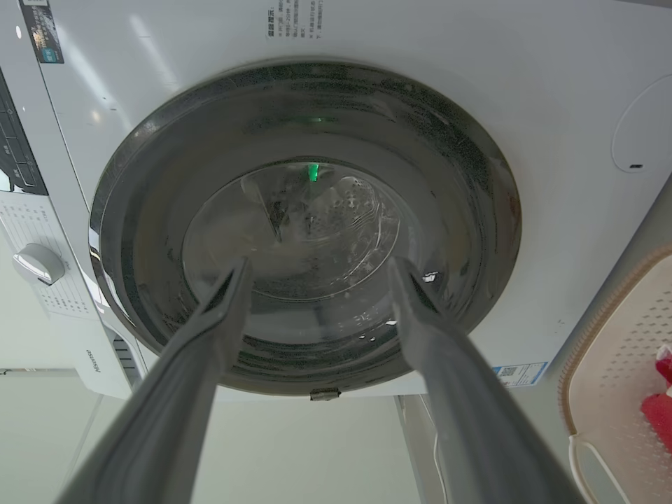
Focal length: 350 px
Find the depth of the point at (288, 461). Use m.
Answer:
1.219 metres
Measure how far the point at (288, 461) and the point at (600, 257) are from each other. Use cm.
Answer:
115.4 centimetres
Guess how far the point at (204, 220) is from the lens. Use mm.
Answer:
392 millimetres
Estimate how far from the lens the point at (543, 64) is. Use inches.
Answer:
13.4 inches
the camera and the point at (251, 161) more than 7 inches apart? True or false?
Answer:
true
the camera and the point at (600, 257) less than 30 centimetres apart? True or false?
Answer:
false
